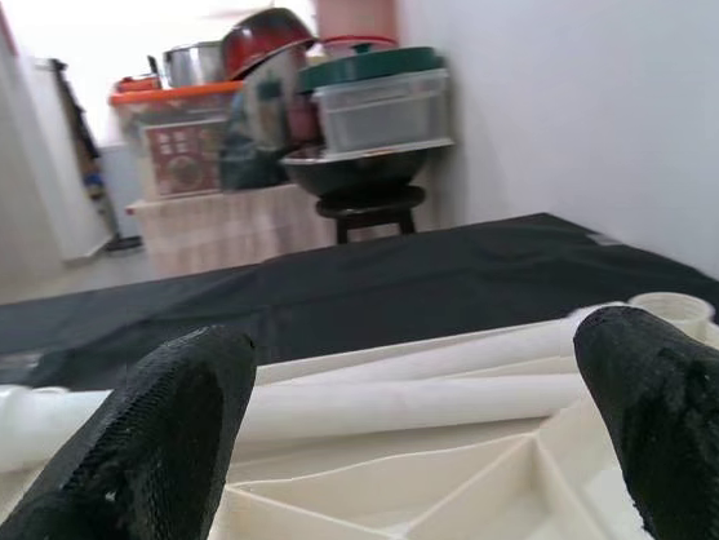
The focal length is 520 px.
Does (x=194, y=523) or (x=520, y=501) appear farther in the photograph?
(x=520, y=501)

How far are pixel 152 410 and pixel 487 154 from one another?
973mm

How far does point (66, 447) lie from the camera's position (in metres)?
0.064

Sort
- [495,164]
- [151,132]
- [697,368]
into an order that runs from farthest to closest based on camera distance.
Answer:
[151,132] → [495,164] → [697,368]

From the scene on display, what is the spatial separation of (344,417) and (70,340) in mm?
412

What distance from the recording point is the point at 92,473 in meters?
0.060

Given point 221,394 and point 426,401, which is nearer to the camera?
point 221,394

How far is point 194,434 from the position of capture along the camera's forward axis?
0.246 feet

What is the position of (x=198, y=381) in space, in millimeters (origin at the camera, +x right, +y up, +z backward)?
(-24, -16, -77)

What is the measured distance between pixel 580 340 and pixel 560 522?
0.181 metres

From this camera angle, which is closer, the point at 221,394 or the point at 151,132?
the point at 221,394

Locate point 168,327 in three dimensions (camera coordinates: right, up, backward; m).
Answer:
(-0.211, -0.064, -0.582)

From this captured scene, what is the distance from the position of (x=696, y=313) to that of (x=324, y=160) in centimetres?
84.6

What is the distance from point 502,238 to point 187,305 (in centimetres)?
44.0

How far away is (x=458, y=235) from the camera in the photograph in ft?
2.592

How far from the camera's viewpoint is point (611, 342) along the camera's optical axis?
89 millimetres

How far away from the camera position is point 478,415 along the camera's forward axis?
0.321 metres

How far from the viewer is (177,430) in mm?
71

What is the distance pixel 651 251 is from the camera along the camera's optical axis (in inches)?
24.11

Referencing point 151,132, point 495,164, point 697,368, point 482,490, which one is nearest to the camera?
point 697,368

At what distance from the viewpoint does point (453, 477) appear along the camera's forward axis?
27.3 cm

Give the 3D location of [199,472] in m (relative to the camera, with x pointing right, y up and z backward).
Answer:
(-0.024, -0.030, -0.077)

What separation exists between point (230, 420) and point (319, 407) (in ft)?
0.799
